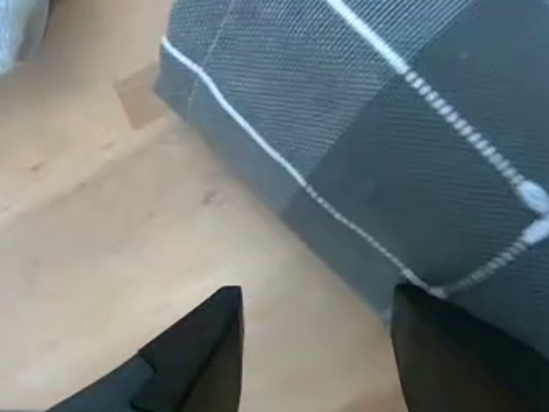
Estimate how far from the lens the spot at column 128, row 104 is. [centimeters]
Seen from the camera, the spot at column 128, row 104 lies at a depth of 14.8 centimeters.
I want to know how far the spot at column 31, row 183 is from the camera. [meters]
The spot at column 31, row 183 sits 0.145 meters from the camera.
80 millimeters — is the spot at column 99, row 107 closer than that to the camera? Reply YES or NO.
NO
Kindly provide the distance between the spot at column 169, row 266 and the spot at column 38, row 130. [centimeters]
Between the spot at column 169, row 266 and the spot at column 38, row 130, the distance is 5.4 centimeters.
